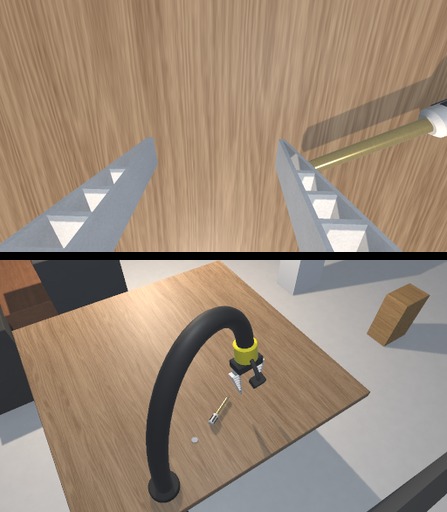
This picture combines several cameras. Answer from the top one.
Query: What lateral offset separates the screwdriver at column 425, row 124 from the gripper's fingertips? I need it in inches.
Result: 5 inches right.
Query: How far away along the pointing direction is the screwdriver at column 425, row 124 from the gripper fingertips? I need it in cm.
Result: 3 centimetres.
